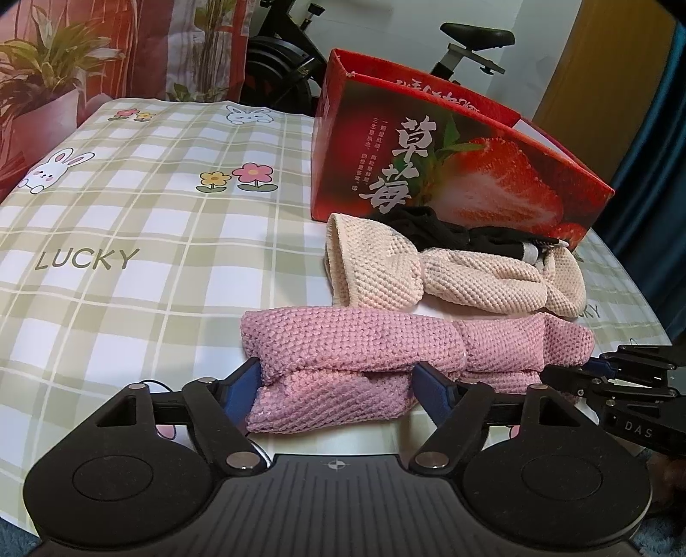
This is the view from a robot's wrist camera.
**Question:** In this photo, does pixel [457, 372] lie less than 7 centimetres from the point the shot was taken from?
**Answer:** No.

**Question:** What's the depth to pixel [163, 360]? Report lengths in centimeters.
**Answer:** 15.7 centimetres.

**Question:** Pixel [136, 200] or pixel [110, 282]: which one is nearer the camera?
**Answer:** Pixel [110, 282].

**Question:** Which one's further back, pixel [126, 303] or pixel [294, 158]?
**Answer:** Pixel [294, 158].

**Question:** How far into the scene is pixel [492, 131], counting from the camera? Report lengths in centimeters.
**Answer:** 20.8 centimetres.

